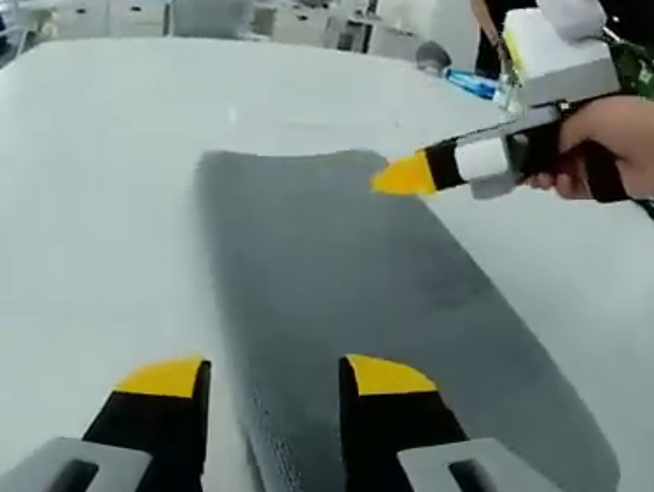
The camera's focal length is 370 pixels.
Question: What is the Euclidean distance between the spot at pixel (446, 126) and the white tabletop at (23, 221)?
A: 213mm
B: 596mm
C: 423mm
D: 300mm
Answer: B: 596mm

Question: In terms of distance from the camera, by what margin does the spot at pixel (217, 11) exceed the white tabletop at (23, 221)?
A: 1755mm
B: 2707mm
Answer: A: 1755mm

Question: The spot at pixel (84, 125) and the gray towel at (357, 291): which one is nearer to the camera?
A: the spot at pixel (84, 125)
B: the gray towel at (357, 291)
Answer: B: the gray towel at (357, 291)

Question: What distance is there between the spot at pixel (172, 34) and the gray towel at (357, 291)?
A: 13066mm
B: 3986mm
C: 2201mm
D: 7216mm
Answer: C: 2201mm

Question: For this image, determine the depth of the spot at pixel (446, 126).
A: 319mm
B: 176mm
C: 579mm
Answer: C: 579mm

